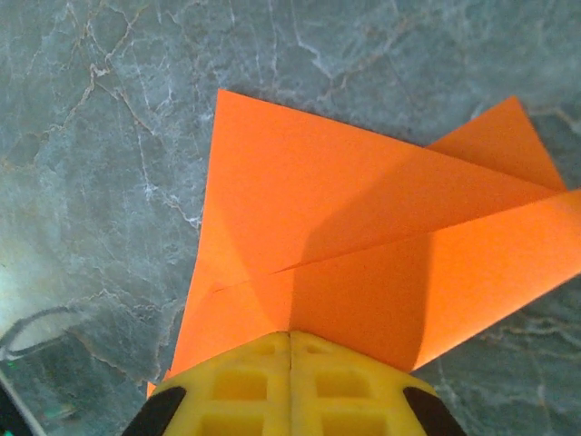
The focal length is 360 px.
Q: Is the paper at (388,247) on the left or right of the gripper as seen in the photo?
A: right
